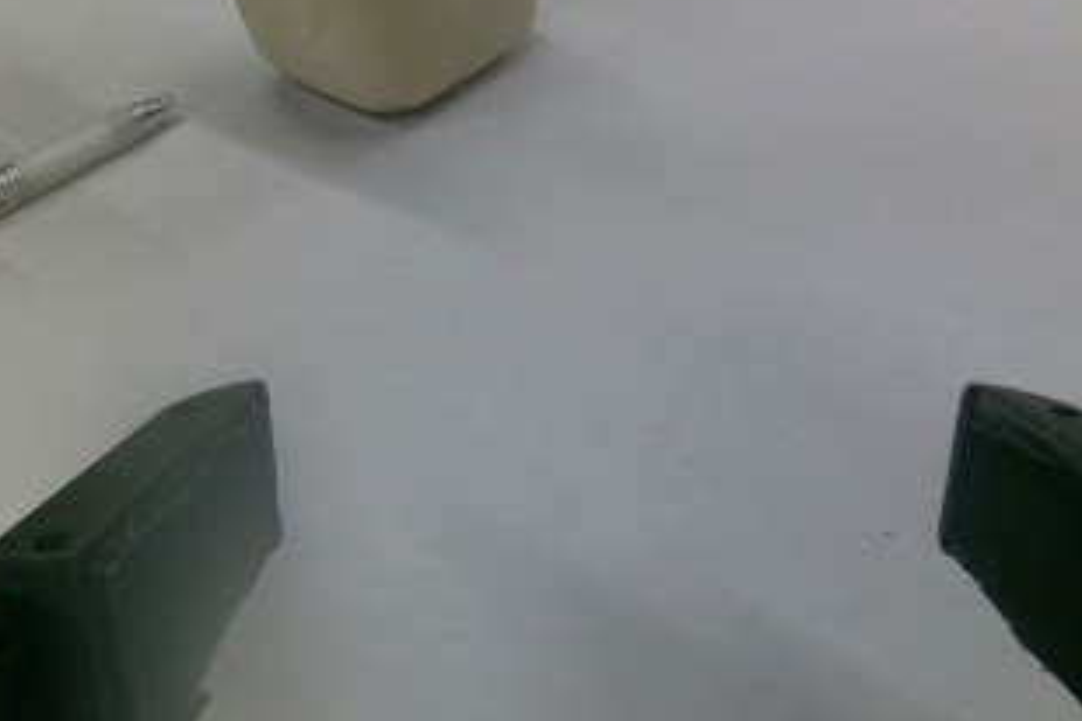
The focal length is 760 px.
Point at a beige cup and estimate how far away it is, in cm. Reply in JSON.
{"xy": [376, 19], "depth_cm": 21.3}
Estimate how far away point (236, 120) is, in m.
0.254
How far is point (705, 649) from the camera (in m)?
0.130
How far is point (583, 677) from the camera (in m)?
0.129
